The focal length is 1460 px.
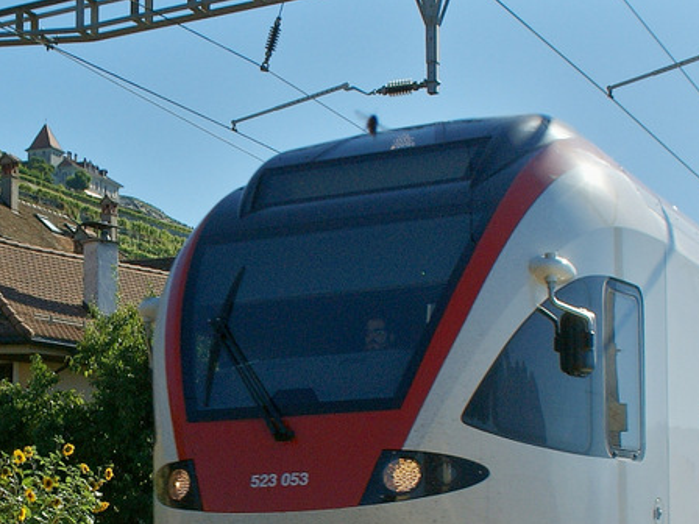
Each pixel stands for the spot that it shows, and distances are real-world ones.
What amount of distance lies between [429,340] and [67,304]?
87.1ft

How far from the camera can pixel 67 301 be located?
33238mm

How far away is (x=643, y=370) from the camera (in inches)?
324

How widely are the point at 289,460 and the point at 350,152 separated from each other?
1.94m

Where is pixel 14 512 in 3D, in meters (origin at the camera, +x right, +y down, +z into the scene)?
(-3.84, 2.88, 16.33)

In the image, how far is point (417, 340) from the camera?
732cm

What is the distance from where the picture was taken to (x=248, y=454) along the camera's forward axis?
295 inches

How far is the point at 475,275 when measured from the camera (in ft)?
24.2

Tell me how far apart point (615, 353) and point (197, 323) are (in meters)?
2.25

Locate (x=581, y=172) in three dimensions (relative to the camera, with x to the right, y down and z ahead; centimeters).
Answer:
(121, -46, 802)

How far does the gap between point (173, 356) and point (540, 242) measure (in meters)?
2.09

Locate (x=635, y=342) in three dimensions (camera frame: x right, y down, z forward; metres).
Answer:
(1.54, 0.45, 8.19)

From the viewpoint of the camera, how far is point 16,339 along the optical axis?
2881 cm

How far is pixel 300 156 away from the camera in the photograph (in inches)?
337

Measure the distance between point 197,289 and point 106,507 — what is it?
1087cm

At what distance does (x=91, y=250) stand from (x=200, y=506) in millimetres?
24701

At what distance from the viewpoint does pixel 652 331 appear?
8.39m

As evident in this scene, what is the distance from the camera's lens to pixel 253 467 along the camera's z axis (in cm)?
744
